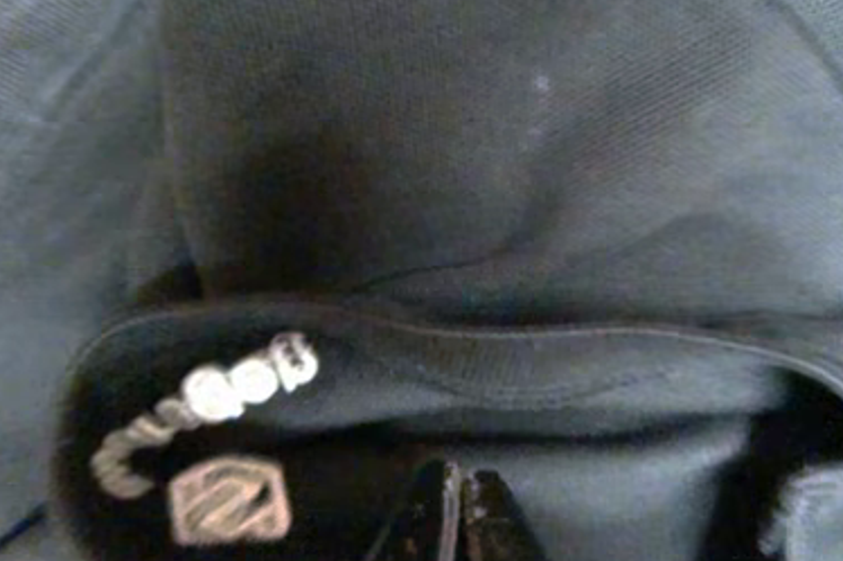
- TCP aim correction toward the dark fabric seen at (x=548, y=118): Right 1.4 cm, then up 3.9 cm.
- fingertip plane to the dark fabric seen at (x=548, y=118): 4.1 cm.
